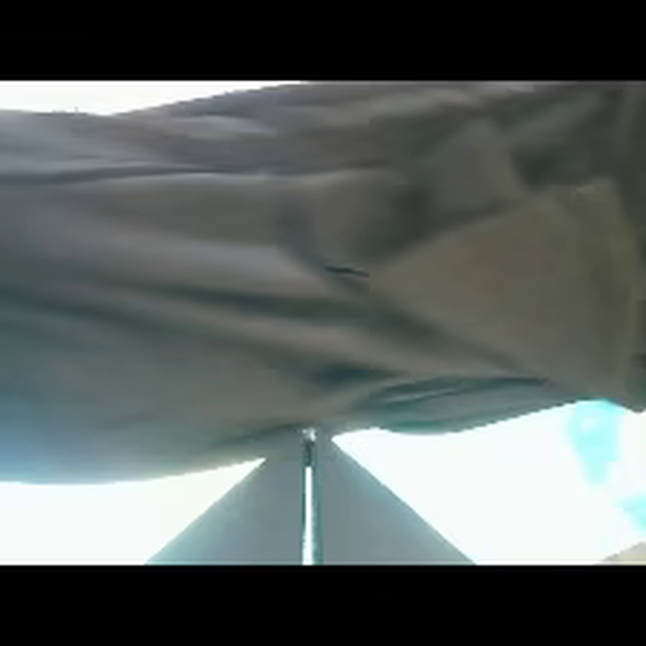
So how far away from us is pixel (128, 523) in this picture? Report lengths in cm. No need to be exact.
around 36 centimetres
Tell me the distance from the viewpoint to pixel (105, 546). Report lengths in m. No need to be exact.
around 0.35 metres
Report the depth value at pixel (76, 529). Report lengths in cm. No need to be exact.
around 35 centimetres
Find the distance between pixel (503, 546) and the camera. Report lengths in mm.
around 419 millimetres
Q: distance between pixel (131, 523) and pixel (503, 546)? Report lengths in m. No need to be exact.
around 0.22 metres
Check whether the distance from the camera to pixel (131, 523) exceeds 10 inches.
yep
